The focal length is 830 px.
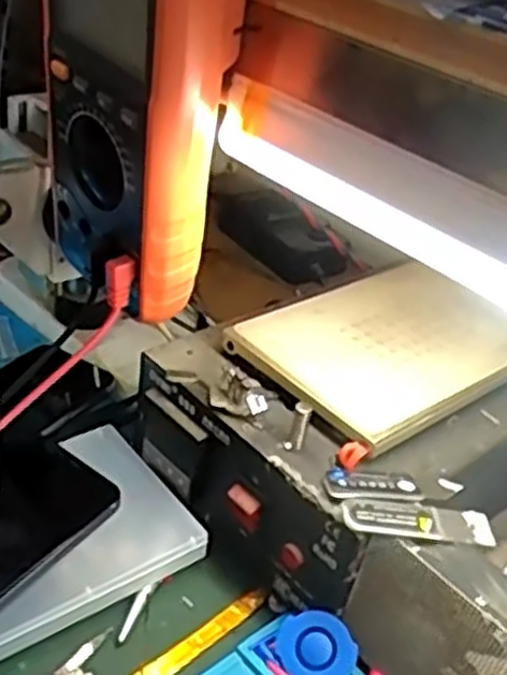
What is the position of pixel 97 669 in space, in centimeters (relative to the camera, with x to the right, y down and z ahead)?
(-7.5, 15.9, 39.2)

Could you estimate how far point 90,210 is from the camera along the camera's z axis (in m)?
0.40

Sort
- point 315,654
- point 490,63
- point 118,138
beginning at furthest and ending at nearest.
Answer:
point 315,654 > point 118,138 > point 490,63

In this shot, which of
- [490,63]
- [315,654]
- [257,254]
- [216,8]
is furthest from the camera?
[257,254]

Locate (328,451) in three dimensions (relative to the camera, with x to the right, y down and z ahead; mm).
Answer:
(37, 57, 413)

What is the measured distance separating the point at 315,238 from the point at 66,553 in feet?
1.16

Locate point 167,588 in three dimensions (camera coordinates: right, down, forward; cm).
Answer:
(-4.6, 13.2, 43.3)

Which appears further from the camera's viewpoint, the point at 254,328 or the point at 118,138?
the point at 254,328

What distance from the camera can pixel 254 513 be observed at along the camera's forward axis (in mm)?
419

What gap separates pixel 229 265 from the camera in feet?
2.19

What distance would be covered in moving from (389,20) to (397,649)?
0.27m

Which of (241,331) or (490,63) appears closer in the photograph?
(490,63)

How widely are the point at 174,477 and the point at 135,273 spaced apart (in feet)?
0.44

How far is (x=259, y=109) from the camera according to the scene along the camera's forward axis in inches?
13.88

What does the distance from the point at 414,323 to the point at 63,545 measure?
0.23 m

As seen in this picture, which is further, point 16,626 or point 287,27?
point 16,626

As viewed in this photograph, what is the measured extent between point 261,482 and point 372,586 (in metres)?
0.07

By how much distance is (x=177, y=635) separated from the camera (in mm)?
418

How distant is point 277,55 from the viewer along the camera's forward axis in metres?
0.34

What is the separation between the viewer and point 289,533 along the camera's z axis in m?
0.41

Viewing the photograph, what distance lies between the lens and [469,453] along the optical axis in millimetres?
430

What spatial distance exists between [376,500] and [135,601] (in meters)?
0.14

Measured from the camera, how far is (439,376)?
0.45m
